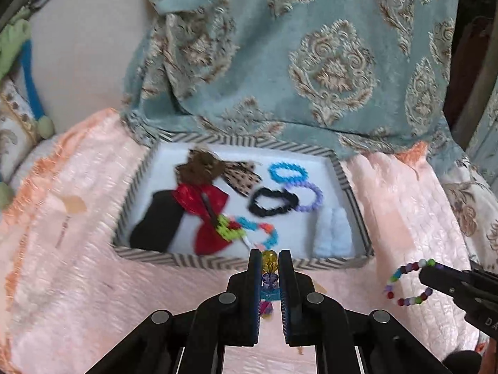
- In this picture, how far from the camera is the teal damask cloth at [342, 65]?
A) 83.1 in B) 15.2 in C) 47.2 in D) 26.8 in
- B
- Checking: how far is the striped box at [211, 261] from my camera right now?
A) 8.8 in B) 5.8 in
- A
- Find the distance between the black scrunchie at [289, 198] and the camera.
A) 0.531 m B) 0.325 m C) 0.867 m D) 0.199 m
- B
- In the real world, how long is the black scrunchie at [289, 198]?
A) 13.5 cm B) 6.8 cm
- B
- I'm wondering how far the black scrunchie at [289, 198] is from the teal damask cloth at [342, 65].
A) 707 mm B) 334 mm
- B
